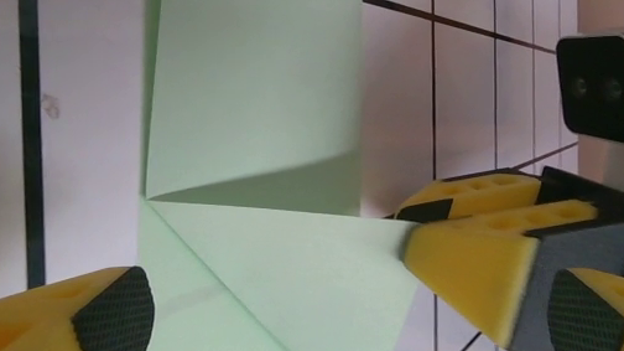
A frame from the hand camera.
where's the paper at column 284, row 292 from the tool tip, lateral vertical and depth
0.9 inches to the left, 2.3 inches down and 2.1 inches forward, relative to the hand.

